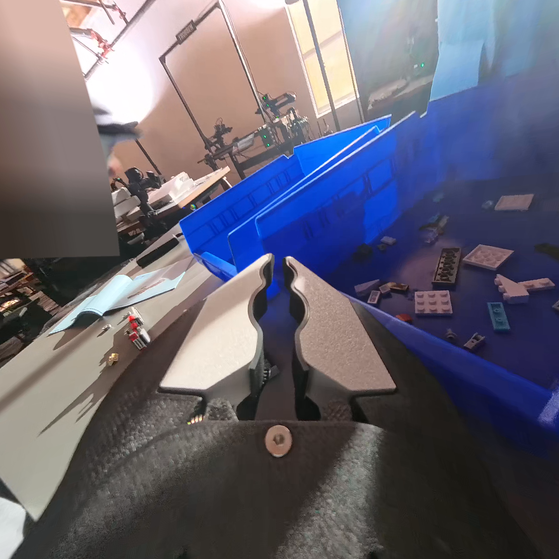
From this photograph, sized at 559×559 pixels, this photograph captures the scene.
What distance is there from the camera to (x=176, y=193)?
1670 millimetres

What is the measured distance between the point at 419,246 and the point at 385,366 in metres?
0.220

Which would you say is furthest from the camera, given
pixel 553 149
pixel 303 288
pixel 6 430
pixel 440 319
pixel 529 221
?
pixel 6 430

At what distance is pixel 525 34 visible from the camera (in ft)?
0.707

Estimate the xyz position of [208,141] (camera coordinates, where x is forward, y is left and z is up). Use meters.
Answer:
(3.114, 0.942, 1.828)

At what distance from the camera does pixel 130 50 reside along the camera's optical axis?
3449mm

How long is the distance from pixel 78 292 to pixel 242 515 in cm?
173.8

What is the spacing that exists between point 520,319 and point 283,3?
422.4 centimetres

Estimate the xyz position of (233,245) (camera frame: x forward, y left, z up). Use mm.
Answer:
(231, 46, 34)

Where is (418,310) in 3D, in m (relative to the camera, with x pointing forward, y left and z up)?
(0.186, -0.109, -0.024)

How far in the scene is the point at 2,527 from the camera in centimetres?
19.5

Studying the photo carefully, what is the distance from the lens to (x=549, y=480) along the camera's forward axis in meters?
0.104

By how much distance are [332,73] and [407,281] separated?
3.865 m

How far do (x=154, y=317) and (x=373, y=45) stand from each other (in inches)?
143.37

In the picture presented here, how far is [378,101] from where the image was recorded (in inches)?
63.73

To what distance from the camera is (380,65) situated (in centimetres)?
266.1

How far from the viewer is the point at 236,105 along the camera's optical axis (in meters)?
3.357

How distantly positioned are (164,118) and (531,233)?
5030 millimetres

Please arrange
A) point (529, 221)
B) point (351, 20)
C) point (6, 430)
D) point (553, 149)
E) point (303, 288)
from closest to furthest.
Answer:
point (303, 288)
point (529, 221)
point (553, 149)
point (6, 430)
point (351, 20)

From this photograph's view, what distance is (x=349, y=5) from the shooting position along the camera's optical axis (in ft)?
8.037

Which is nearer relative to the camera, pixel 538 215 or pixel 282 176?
pixel 538 215

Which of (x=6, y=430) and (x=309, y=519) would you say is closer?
(x=309, y=519)

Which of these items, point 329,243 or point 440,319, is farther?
point 329,243
